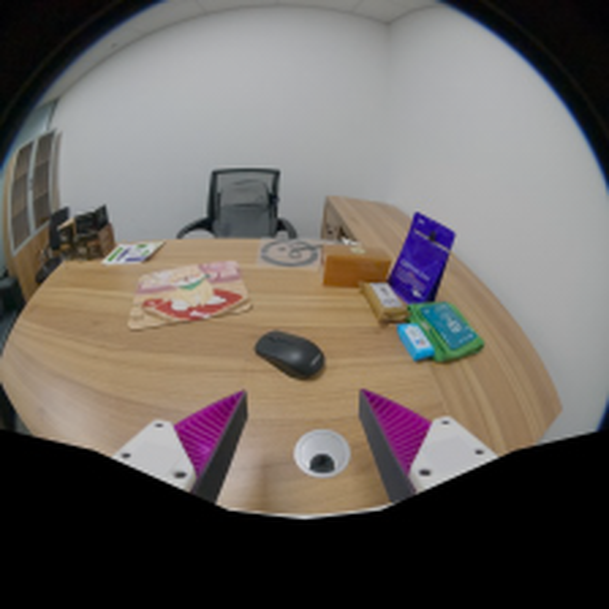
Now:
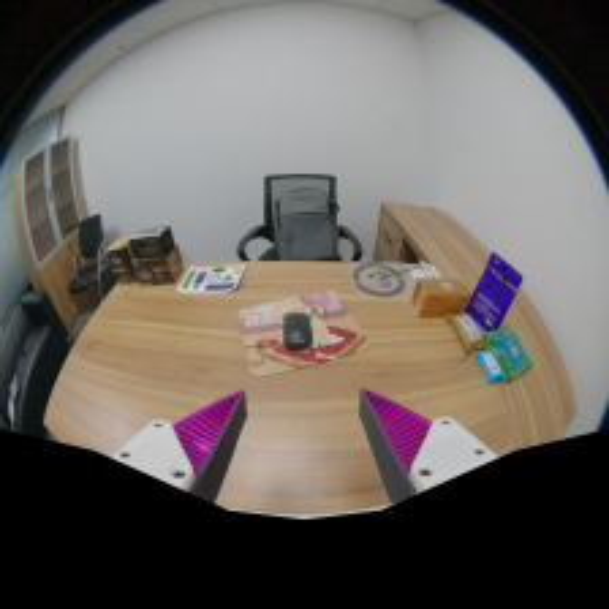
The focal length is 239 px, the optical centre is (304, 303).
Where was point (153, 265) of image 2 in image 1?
[88, 240]
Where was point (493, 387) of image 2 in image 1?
[420, 367]
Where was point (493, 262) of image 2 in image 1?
[417, 223]
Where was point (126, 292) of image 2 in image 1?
[67, 266]
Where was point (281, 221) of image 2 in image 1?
[220, 212]
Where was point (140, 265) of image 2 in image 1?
[78, 240]
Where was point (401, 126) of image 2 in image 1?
[355, 124]
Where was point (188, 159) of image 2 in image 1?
[150, 155]
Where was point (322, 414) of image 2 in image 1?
[176, 369]
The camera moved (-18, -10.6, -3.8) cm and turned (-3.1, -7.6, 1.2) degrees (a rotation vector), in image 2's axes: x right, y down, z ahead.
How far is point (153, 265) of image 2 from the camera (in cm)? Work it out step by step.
Match in image 1: (88, 240)
Lens distortion: too large to triangulate
Depth by eye ~ 61.4 cm
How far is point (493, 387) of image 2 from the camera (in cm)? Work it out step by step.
Match in image 1: (420, 367)
Lens distortion: too large to triangulate
Depth by eye ~ 38.6 cm
